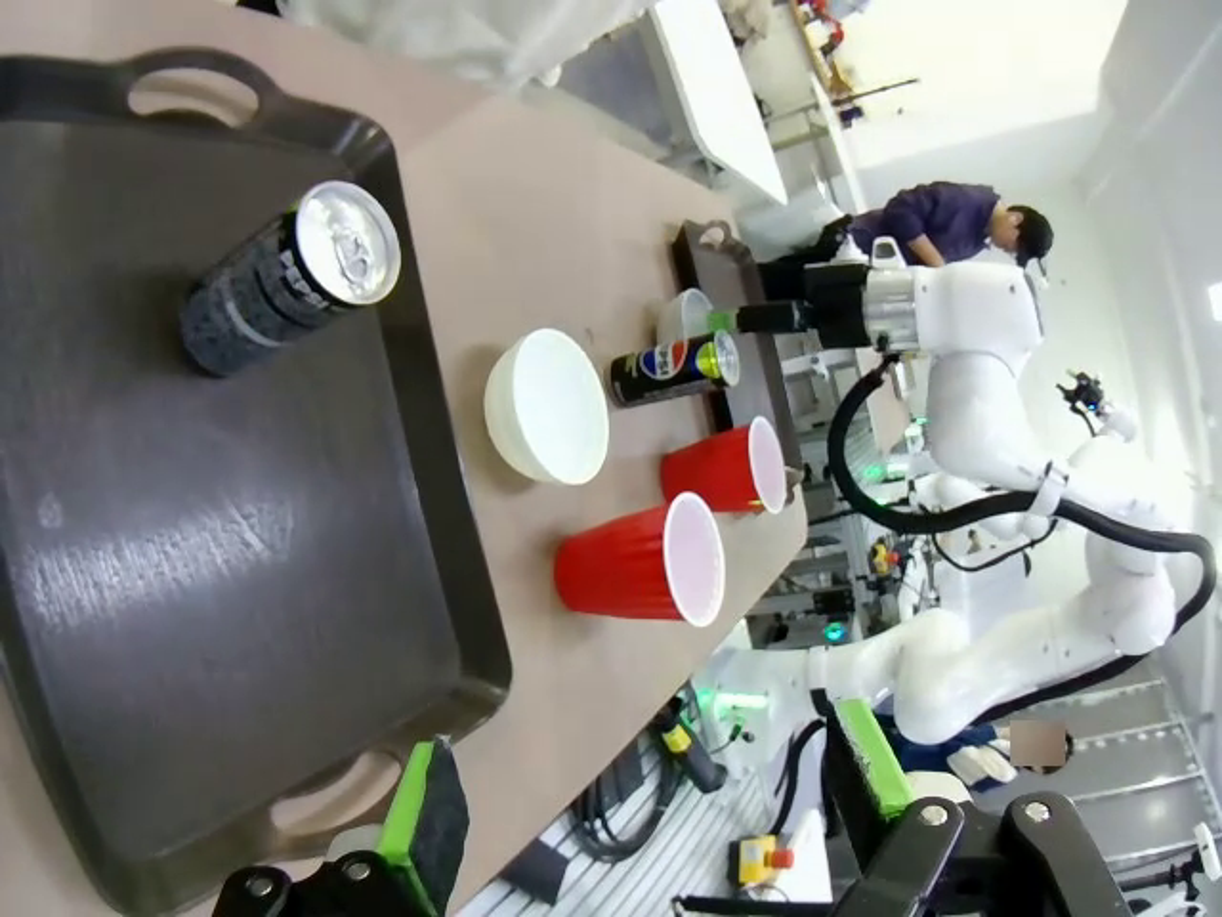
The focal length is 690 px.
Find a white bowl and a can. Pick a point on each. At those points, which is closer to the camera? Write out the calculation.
White bowl: at (545, 402), depth ≈ 47.3 cm
Can: at (697, 363), depth ≈ 59.1 cm
Compare the depths: 47.3 < 59.1
Closer: white bowl
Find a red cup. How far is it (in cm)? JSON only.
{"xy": [652, 564], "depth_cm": 45.6}
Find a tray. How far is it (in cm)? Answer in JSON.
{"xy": [249, 600], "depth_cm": 29.9}
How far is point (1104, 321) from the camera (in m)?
3.370
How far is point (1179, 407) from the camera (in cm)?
298.5
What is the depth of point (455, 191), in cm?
48.8
